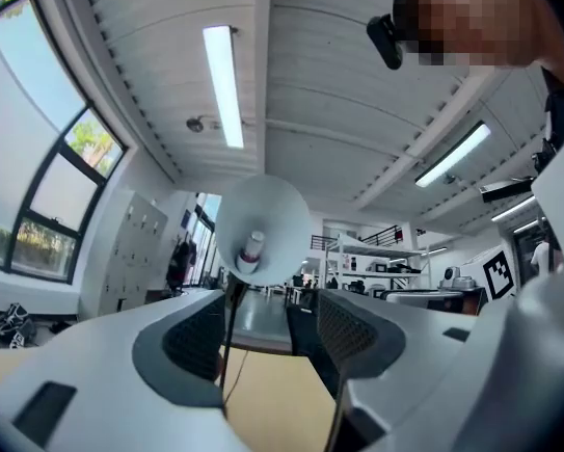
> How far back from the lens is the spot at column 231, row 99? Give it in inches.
41.1 inches
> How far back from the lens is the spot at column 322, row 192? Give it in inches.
115.7 inches
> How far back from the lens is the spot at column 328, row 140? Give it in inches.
69.9 inches
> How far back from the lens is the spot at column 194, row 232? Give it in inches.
168.5 inches
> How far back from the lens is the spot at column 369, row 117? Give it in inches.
53.8 inches
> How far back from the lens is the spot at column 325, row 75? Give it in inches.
40.6 inches
